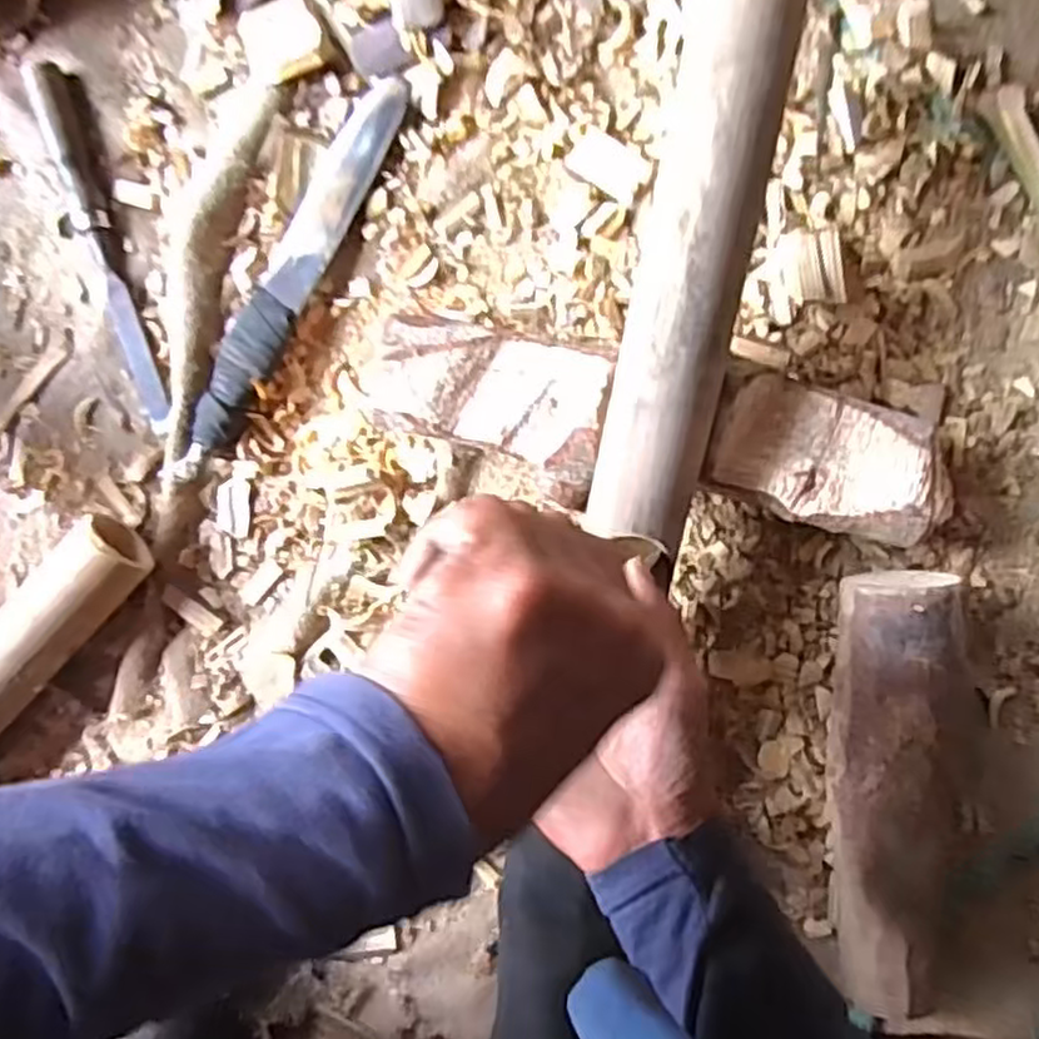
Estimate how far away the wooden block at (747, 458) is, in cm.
51.1
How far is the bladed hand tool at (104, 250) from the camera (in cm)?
56.4
